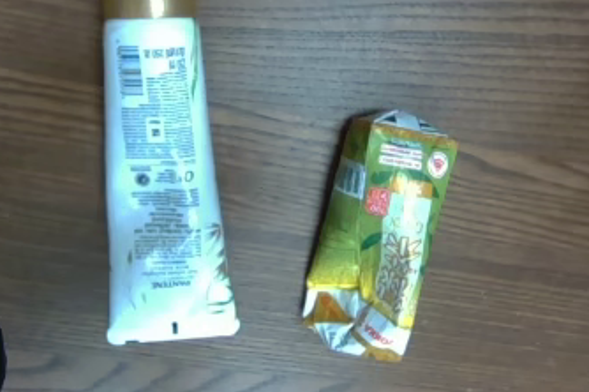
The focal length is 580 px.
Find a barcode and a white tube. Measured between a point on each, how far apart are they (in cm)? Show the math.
Barcode: pixel (351, 172), depth ≈ 32.5 cm
White tube: pixel (171, 290), depth ≈ 32.5 cm
Difference across the image ≈ 12.2 cm
Depth difference = 32.5 − 32.5 = 0.0 cm
Straight-line distance = √(difference across the image² + depth difference²) = √(12.2² + 0.0²) = 12.2 cm
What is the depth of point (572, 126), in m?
0.374
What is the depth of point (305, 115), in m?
0.348
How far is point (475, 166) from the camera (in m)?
0.367
